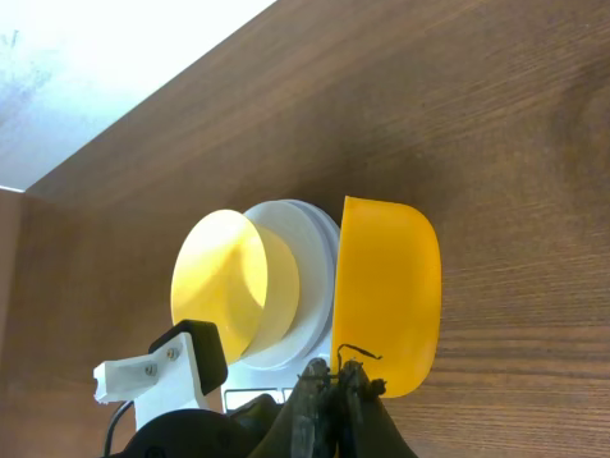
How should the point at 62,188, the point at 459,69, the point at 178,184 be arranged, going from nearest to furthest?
1. the point at 459,69
2. the point at 178,184
3. the point at 62,188

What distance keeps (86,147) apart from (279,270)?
63.6 centimetres

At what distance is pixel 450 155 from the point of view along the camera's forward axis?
301 mm

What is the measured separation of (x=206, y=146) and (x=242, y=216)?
0.792 ft

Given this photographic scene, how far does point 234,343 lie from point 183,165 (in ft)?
1.039

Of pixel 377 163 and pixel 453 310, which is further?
pixel 377 163

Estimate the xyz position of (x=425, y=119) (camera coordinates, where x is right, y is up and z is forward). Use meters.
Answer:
(0.096, 0.087, 0.322)

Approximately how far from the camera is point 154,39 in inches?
21.28

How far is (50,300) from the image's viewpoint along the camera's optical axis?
0.762m

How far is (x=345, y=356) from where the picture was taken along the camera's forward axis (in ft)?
0.338

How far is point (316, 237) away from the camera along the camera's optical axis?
328 mm

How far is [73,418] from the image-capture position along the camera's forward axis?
2.043 ft

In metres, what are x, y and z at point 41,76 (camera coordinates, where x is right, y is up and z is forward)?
(-0.364, 0.213, 0.605)

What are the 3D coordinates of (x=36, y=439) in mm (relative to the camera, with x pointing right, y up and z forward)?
(-424, -334, 692)

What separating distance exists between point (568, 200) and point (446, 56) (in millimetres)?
150

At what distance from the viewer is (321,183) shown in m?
0.383

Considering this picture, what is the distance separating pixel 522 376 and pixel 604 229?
10.1 cm

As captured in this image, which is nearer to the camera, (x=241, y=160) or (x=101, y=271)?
(x=241, y=160)

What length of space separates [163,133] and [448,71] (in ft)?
1.390

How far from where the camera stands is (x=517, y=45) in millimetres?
282

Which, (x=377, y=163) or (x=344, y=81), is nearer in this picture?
(x=377, y=163)

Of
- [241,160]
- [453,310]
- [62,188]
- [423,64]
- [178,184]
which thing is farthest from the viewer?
[62,188]

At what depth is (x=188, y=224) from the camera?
51.6 cm
